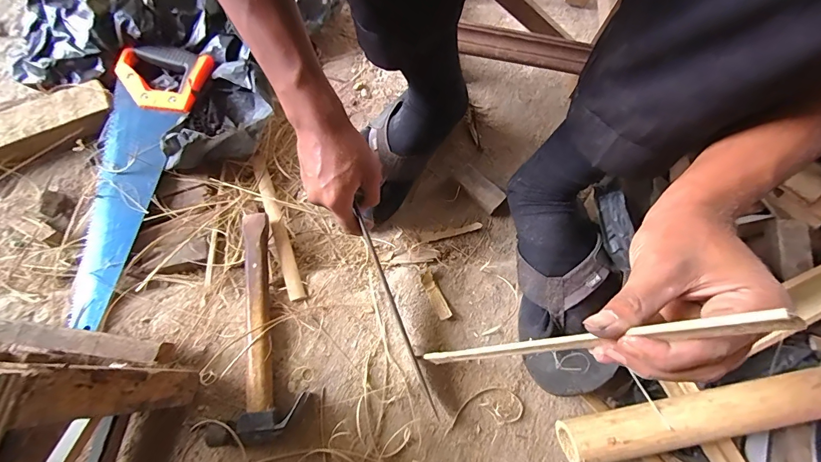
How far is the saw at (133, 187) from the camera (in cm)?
47.7
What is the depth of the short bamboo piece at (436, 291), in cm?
43.8
